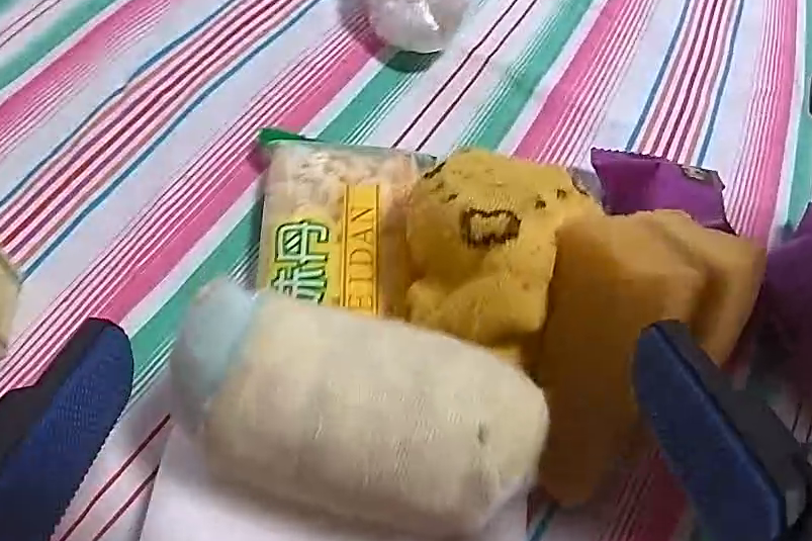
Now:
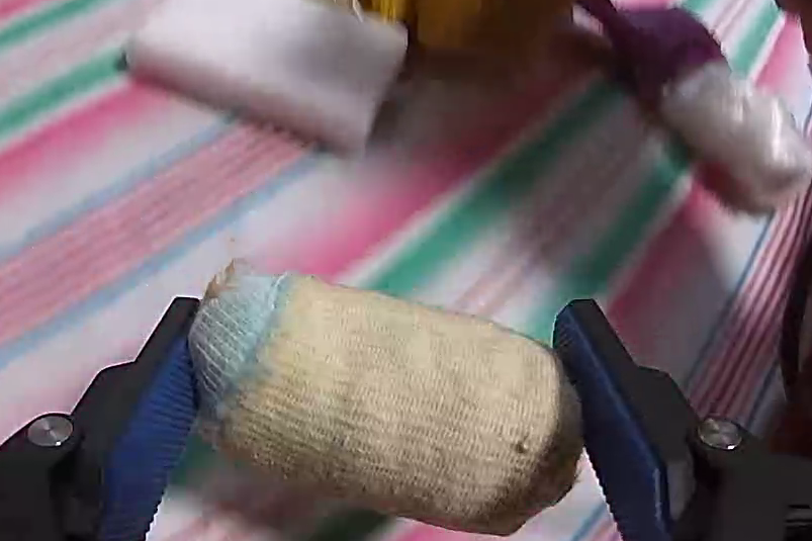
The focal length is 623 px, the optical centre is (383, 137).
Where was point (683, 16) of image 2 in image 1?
out of view
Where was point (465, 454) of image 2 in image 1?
moved
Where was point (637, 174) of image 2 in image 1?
hidden
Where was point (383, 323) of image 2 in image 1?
moved
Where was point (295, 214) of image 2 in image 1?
out of view
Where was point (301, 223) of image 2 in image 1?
out of view
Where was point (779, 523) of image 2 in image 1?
on the gripper
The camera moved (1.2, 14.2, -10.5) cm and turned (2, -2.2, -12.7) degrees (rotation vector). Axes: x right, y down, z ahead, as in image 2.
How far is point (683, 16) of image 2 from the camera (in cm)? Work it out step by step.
Match in image 1: out of view, so can't triangulate
Estimated depth ≈ 27.3 cm
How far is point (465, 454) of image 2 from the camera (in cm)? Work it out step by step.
Match in image 1: it moved, so can't triangulate
Estimated depth ≈ 9.4 cm
